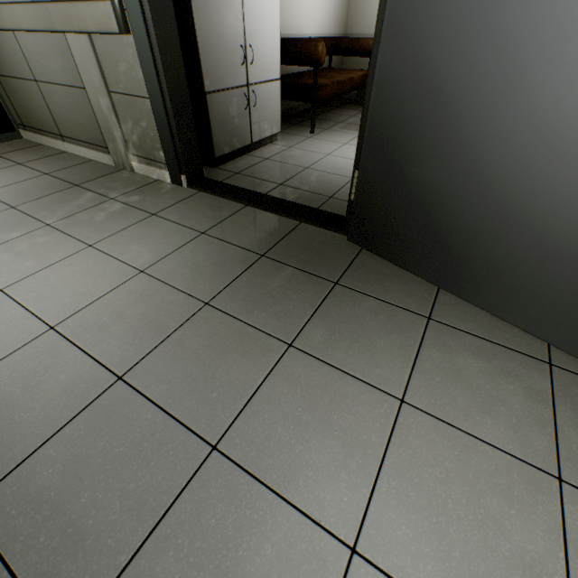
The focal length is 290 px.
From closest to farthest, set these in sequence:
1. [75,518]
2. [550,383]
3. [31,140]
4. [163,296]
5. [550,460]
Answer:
[75,518], [550,460], [550,383], [163,296], [31,140]

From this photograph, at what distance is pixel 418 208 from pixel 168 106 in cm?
196

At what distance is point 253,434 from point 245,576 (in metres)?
0.35

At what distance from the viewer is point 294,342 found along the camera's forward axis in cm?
131

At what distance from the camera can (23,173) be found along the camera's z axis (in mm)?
2748

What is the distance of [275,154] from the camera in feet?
10.7

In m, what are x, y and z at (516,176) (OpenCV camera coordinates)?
(0.87, -0.43, 1.10)

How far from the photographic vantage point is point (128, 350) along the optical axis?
1.27 meters

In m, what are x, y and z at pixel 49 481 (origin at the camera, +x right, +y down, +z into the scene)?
(-0.75, 0.60, 0.90)

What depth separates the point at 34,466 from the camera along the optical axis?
0.93 m

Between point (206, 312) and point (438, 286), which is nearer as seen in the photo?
point (206, 312)

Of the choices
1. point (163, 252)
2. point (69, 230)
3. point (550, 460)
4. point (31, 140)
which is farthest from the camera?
point (31, 140)

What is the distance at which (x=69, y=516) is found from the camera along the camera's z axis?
32.9 inches

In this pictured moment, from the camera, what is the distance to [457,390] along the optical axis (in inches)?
45.1

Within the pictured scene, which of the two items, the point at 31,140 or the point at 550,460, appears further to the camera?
the point at 31,140

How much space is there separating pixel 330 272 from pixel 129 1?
6.95 feet

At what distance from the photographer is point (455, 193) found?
1284 mm

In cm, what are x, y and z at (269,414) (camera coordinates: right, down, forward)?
(-7, 46, 106)

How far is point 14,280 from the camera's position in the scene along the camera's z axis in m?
1.60

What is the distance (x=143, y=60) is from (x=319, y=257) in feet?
6.11

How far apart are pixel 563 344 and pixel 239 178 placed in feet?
8.41

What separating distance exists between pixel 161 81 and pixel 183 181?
707 millimetres

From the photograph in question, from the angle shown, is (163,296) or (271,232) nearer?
(163,296)
